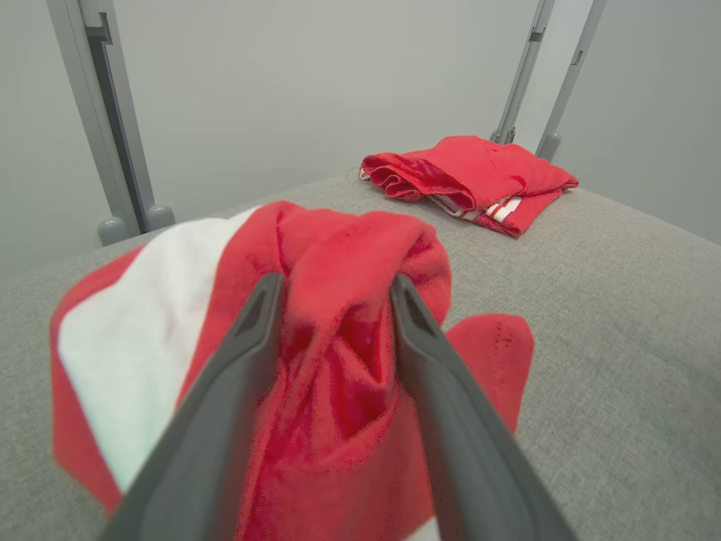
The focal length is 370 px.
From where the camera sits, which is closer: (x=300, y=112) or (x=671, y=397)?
(x=671, y=397)

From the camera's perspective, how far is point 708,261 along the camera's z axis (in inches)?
13.06

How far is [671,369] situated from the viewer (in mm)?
224

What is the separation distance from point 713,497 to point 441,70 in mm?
836

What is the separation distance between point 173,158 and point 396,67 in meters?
0.458

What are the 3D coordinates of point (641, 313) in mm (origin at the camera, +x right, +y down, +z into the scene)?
(195, 30, 259)

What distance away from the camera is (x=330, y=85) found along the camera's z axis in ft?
2.107

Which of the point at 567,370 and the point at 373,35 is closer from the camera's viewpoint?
the point at 567,370

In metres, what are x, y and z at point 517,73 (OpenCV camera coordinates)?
(0.425, -0.534, 0.987)

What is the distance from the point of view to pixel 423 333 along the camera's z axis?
3.48 inches

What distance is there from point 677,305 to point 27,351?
1.342ft

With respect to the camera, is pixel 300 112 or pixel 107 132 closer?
pixel 107 132

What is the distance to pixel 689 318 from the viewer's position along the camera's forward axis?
0.864ft

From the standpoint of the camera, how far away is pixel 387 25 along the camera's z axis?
0.649m

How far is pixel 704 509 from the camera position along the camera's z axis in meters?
0.163

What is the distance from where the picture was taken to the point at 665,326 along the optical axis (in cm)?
25.3

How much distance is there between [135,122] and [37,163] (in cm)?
12.9

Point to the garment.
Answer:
(127, 339)
